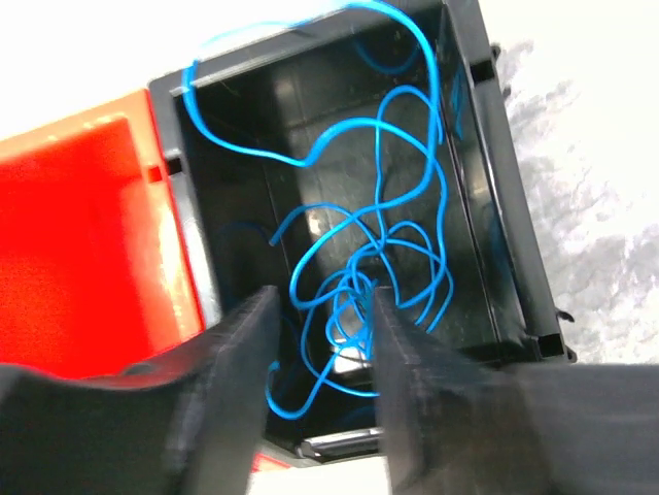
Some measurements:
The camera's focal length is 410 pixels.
- Next, the distance between the spot at pixel <205, 426> and the spot at pixel <618, 104>. Give it in mm. A rough figure will do.
= 219
- how far away is the spot at pixel <601, 206> from the camera in this shot
Give it in mm. A rough figure will do.
= 192
- What's the depth to the spot at pixel <618, 104> (mm)? A rough figure will do.
= 189
- Does the spot at pixel <205, 426> lie beyond 41 mm of the camera? Write 1 for yes and 0 for no.
= 1
- Give me the range from the camera to the spot at pixel <391, 27>. Give it in mm. A rough figure will do.
= 138
